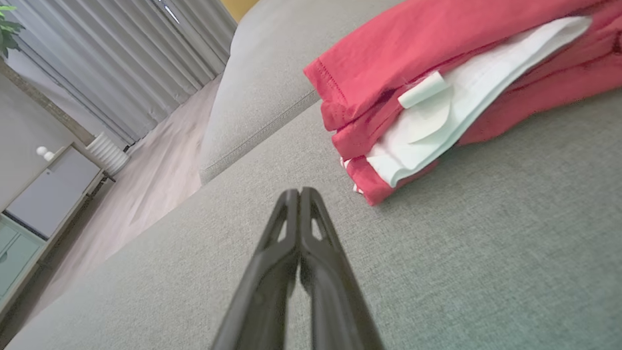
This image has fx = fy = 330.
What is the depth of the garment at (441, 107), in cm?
17.5
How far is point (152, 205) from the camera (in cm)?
183.4
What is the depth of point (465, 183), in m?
0.18
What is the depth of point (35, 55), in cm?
337.4
